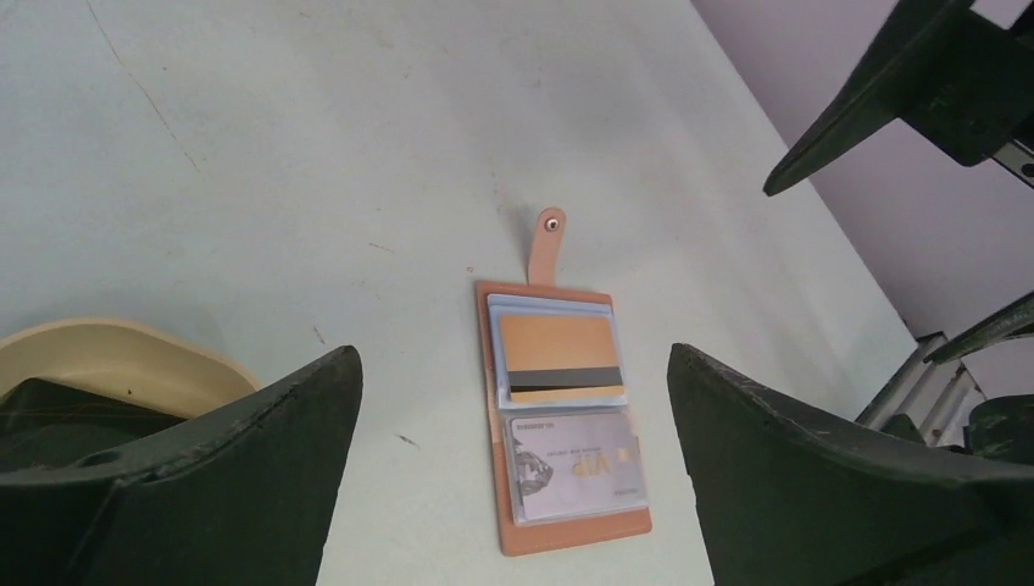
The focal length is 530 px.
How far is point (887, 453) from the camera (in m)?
0.073
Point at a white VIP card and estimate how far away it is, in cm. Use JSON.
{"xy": [576, 470], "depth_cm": 30.6}
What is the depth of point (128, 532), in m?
0.061
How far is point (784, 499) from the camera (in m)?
0.085
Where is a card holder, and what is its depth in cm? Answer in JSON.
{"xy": [544, 536], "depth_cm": 28.5}
